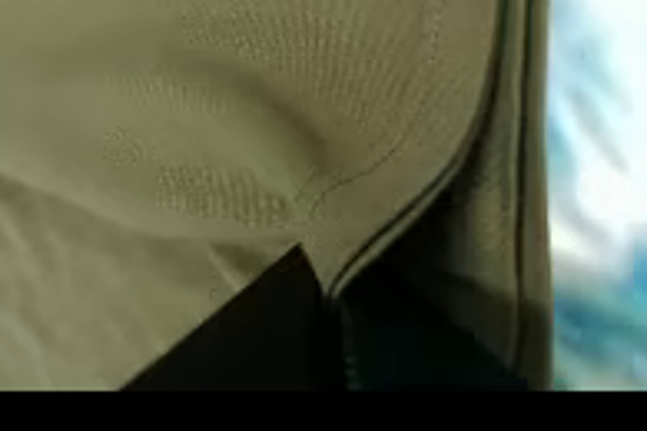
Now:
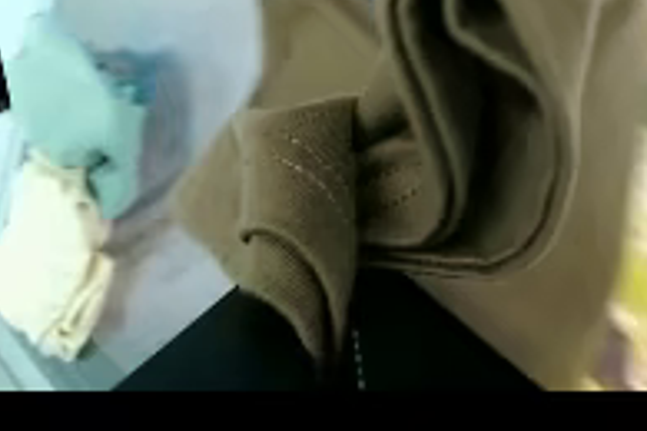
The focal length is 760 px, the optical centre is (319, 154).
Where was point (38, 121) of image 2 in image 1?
out of view
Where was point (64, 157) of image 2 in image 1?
out of view
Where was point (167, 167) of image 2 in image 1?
out of view
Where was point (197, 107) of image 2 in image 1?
out of view
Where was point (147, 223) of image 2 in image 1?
out of view
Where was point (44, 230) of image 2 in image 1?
out of view
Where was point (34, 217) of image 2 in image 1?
out of view
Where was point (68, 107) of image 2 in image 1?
out of view
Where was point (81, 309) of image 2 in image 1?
out of view
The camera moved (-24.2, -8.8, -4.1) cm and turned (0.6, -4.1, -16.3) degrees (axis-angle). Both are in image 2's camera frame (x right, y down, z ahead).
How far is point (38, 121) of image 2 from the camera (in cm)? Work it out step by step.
Same point in image 1: out of view, so can't triangulate
Depth by eye ≈ 84.8 cm
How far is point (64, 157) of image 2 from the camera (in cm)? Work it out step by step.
Same point in image 1: out of view, so can't triangulate
Depth by eye ≈ 83.4 cm
